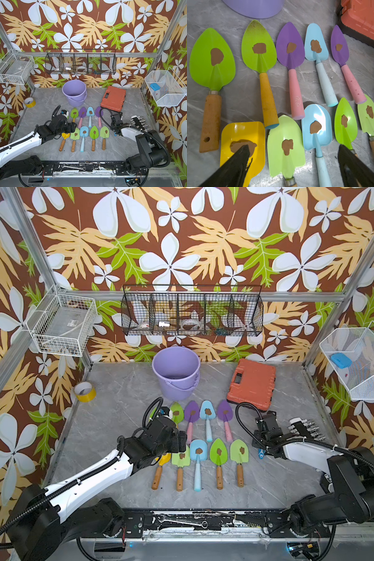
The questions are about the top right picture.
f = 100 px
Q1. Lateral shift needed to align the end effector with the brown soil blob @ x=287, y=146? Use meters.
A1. 0.011 meters to the left.

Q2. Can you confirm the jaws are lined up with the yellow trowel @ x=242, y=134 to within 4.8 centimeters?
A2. No.

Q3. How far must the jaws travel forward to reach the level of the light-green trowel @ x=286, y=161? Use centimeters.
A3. Approximately 5.9 centimeters.

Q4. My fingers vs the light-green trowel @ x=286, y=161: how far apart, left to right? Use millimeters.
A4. 12 millimeters to the left.

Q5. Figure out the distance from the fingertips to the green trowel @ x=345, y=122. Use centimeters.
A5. Approximately 20.8 centimeters.

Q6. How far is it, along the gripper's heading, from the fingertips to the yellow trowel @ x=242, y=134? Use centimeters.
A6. Approximately 6.7 centimeters.

